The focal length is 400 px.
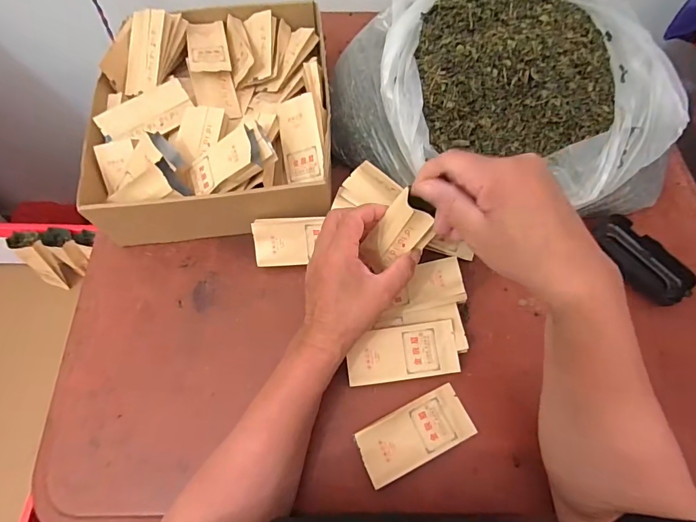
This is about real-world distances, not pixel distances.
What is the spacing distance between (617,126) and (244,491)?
0.473m

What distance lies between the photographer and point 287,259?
0.450 meters

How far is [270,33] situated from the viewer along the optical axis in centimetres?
54.1

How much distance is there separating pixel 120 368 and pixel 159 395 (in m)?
0.053

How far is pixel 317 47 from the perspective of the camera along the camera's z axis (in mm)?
542

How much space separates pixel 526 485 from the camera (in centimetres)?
36.5

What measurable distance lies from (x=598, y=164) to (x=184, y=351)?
0.461 m

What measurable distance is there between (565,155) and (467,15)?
0.173 metres

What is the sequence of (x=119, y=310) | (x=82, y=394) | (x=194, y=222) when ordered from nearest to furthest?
(x=82, y=394)
(x=119, y=310)
(x=194, y=222)

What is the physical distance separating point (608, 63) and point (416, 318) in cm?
33.2

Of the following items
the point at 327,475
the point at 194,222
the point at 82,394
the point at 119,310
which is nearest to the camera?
the point at 327,475

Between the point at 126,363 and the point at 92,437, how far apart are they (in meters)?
0.076

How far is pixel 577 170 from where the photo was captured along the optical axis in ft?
1.282

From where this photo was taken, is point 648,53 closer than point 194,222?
Yes

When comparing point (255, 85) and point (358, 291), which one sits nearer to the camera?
point (358, 291)

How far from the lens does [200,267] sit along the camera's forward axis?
0.473m

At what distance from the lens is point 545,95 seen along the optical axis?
1.273ft

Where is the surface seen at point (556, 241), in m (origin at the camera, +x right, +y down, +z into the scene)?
(0.126, -0.012, 0.245)

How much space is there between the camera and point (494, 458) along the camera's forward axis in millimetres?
380

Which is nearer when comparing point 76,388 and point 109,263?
point 76,388

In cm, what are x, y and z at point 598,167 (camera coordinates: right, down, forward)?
(24.1, -9.0, 38.8)

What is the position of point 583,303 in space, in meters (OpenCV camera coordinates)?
(0.145, 0.027, 0.249)

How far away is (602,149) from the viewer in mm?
389
